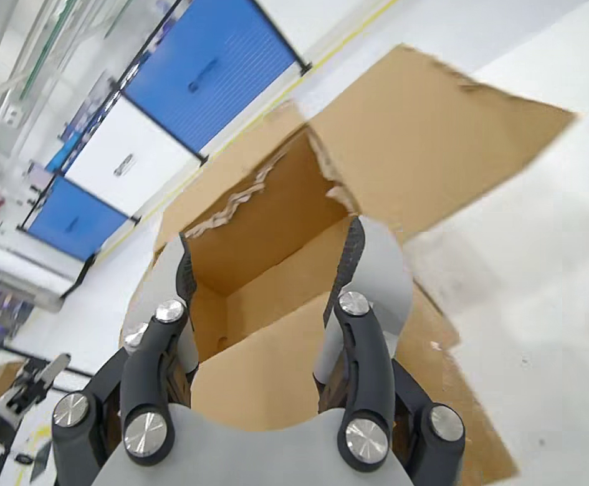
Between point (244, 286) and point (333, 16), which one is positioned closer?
point (244, 286)

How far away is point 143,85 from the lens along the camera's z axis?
2667 mm

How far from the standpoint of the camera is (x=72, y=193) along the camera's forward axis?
343.9 cm

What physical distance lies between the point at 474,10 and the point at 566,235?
201.8cm

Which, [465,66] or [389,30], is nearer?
[465,66]

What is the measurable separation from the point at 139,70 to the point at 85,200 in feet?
6.301

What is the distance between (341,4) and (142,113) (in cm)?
217.3

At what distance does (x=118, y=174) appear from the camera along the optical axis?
3352 millimetres

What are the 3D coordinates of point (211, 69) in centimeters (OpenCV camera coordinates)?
(-81.5, -164.6, 265.2)

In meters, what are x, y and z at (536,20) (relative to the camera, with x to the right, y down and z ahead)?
(1.109, -1.009, 1.279)

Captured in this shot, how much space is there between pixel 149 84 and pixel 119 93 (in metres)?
0.327

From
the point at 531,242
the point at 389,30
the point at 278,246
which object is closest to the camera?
the point at 531,242

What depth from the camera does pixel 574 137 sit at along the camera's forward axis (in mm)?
309

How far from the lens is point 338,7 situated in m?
2.443

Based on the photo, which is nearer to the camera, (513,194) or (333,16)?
(513,194)

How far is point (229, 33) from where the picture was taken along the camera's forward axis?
2459 millimetres

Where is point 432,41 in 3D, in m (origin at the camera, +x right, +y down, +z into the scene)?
(0.804, -1.188, 1.708)

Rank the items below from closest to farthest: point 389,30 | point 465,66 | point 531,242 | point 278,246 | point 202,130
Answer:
1. point 531,242
2. point 278,246
3. point 465,66
4. point 389,30
5. point 202,130

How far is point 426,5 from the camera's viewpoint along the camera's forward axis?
195.5cm

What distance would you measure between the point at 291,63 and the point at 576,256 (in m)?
3.024

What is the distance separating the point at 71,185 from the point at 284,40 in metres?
3.024

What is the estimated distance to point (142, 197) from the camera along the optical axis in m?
3.640

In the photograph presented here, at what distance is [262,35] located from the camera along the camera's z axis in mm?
2512
